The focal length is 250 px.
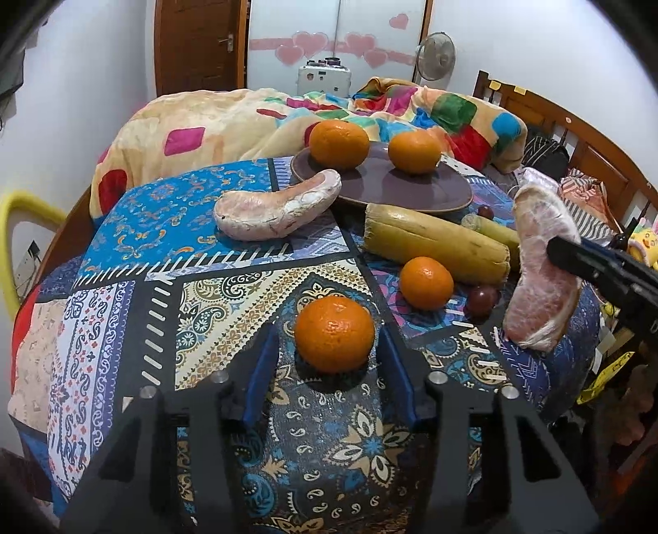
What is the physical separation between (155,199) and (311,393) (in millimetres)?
253

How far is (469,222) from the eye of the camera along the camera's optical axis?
0.176 metres

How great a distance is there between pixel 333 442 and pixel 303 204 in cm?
14.2

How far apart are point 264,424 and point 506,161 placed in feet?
2.972

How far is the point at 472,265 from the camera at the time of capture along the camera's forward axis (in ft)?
0.472

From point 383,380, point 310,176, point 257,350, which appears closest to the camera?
point 257,350

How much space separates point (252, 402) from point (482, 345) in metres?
0.128

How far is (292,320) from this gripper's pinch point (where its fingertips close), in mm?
21

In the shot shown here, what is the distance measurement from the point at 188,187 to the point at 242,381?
0.242 metres

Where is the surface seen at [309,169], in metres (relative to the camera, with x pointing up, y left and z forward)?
(0.103, 0.021, 0.258)

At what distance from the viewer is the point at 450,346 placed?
0.411ft

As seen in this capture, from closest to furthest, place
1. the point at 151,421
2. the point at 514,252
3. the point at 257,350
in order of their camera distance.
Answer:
the point at 151,421 → the point at 257,350 → the point at 514,252

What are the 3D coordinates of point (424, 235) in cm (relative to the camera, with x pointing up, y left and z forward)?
(1.9, -5.9, 15.0)

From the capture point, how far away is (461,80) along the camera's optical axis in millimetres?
1307

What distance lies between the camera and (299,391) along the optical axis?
106mm

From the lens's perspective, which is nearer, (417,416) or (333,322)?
(417,416)

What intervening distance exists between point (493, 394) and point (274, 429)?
0.088 meters

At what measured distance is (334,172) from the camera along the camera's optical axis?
0.187 meters

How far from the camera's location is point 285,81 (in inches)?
61.98

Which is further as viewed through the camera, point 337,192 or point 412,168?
point 412,168

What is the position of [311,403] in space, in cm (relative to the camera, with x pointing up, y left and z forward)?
(-6.3, 0.8, 10.2)

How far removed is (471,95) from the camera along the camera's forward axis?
127.5 cm

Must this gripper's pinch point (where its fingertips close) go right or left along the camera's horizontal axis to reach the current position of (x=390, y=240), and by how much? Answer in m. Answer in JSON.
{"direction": "right", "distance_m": 0.039}

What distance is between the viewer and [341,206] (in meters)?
0.219

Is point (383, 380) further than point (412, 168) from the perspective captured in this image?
No

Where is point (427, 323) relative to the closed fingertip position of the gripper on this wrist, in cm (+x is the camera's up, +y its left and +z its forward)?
(0.0, -5.7, 0.7)

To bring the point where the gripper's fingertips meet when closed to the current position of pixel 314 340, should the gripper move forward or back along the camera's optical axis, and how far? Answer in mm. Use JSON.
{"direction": "back", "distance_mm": 31}
